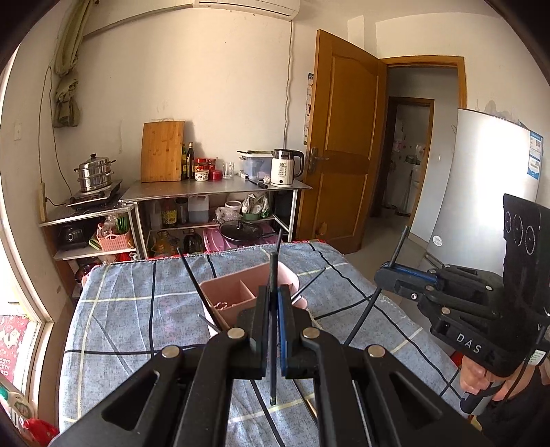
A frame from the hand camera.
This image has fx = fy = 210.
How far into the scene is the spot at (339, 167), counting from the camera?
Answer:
It's roughly 5.1 feet from the lens.
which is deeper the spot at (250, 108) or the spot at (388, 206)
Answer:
My answer is the spot at (388, 206).
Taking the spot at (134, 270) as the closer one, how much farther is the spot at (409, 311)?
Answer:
Depth difference is 1.6 feet.
